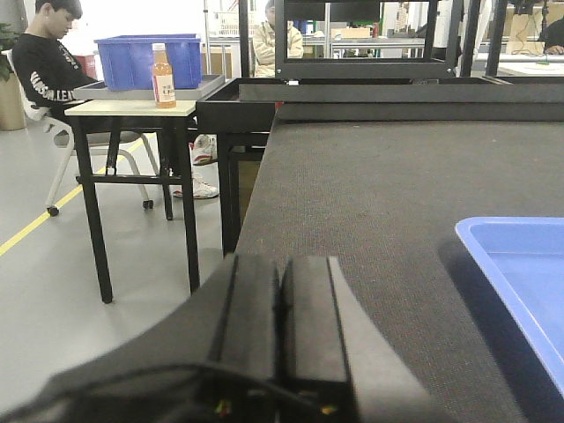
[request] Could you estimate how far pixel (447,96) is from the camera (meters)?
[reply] 0.989 meters
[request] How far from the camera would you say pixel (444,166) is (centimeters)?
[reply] 70.5 centimeters
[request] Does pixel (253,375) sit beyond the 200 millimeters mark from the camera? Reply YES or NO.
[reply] NO
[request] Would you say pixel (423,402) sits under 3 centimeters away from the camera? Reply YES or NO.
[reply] NO
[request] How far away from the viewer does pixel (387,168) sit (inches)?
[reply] 27.6 inches
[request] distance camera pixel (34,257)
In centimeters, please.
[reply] 202.7 centimeters
